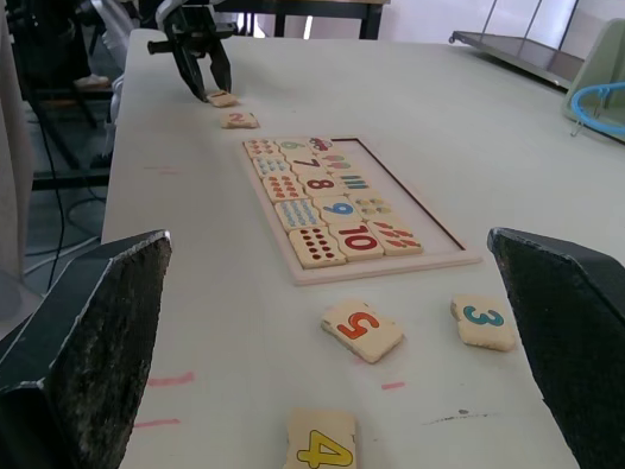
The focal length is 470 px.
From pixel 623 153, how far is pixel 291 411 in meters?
0.47

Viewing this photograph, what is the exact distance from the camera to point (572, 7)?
0.91 metres

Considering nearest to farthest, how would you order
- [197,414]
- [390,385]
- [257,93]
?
1. [197,414]
2. [390,385]
3. [257,93]

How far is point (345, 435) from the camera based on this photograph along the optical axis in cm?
18.6

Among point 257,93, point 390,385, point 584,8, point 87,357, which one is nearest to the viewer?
point 87,357

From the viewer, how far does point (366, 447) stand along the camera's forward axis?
0.616 feet

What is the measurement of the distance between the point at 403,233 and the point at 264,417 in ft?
0.54

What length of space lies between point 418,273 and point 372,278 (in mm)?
30

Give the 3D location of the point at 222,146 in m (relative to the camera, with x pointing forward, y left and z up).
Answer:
(0.409, 0.081, 0.078)

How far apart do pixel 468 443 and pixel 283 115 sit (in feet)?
1.21

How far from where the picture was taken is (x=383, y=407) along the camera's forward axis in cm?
20.4

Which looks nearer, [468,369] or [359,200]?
[468,369]

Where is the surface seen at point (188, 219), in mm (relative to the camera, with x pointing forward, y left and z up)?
(307, 84, 10)

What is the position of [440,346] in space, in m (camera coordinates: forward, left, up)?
(0.238, -0.063, -0.056)

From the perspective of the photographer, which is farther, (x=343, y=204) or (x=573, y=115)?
(x=573, y=115)

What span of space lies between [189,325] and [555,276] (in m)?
0.18

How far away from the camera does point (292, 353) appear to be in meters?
0.22

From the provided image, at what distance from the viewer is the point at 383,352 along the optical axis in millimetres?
225

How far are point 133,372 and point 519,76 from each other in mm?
782

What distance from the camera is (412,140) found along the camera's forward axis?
45.7 cm

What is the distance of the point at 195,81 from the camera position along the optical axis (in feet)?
1.63

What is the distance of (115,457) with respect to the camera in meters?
0.07

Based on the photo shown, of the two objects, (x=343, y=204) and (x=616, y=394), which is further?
(x=343, y=204)
